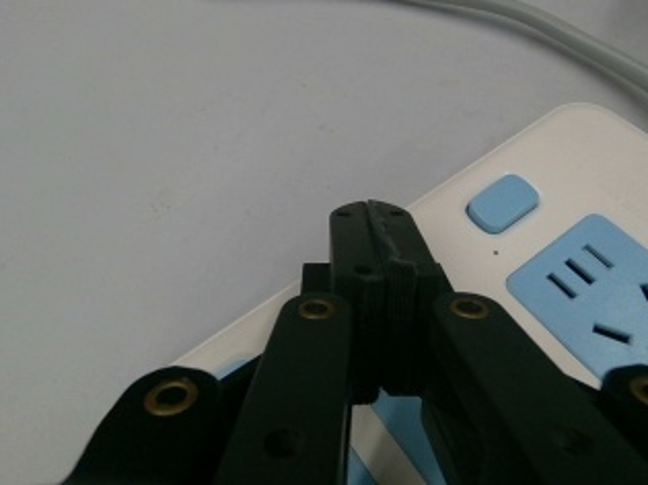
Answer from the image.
(1) What does the blue switch at (507, 202) measure across? Reply in plain English.
Solution: roughly 1.1 cm
(2) Looking at this photo, what's the depth of the power strip at (581, 227)? Reply in plain English.
Solution: Close to 10.7 cm.
